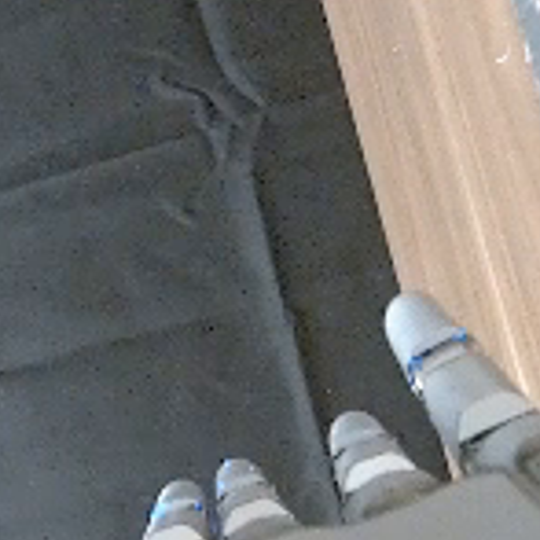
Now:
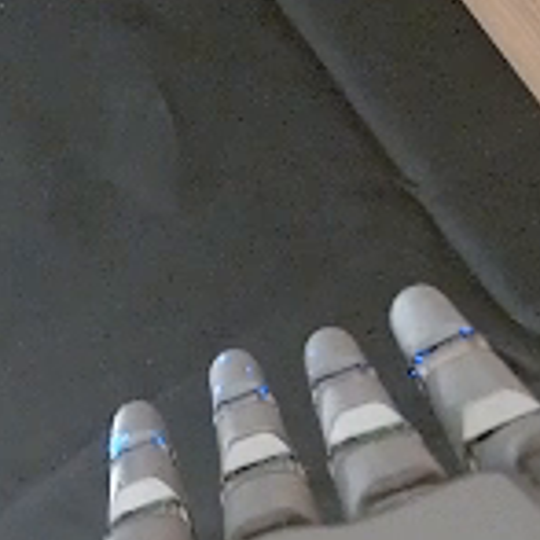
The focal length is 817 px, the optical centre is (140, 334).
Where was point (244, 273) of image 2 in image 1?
out of view
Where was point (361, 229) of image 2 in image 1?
out of view
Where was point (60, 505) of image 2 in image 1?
out of view
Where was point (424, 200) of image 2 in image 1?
out of view
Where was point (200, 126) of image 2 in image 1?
out of view
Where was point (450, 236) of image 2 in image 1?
out of view
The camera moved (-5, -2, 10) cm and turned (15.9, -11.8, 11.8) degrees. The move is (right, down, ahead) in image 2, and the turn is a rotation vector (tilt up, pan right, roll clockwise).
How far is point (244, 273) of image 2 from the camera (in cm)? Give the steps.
In image 1: out of view, so can't triangulate
Depth ≈ 47.9 cm
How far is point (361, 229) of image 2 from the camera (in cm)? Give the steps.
In image 1: out of view, so can't triangulate
Depth ≈ 45.9 cm
